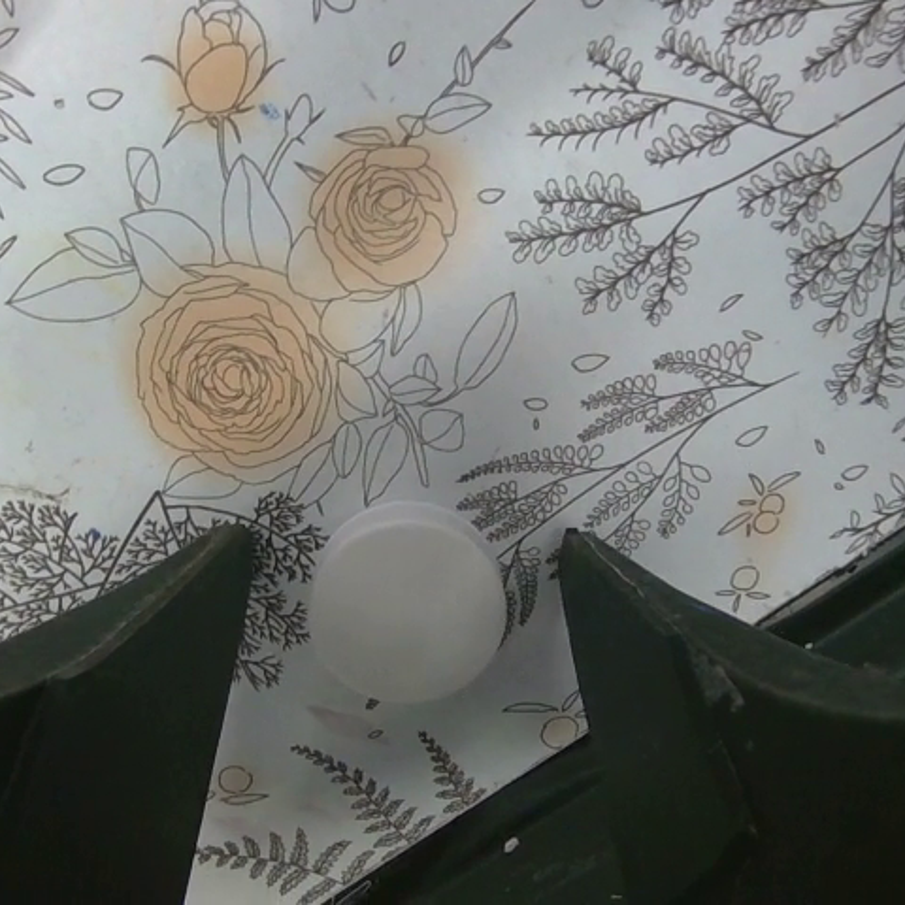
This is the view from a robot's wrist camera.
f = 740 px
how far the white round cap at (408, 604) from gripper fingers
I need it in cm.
1.2cm
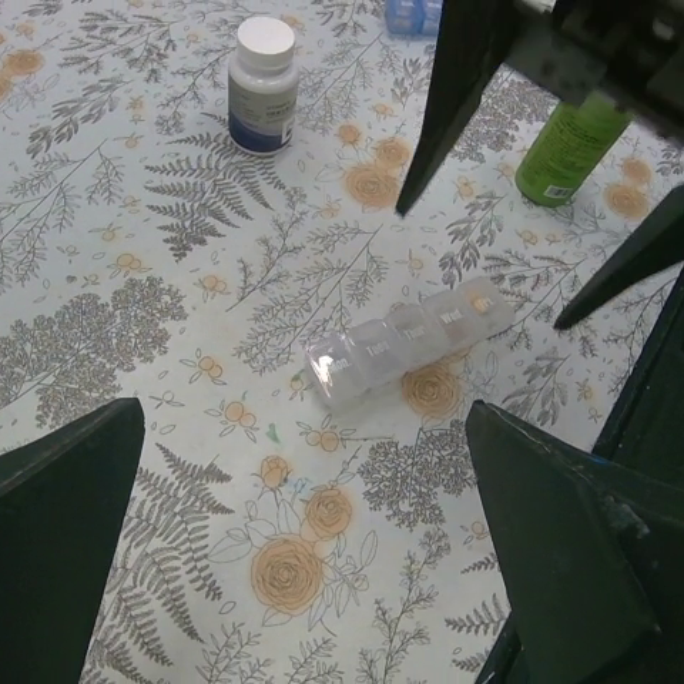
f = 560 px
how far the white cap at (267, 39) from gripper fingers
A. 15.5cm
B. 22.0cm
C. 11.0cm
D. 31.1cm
D
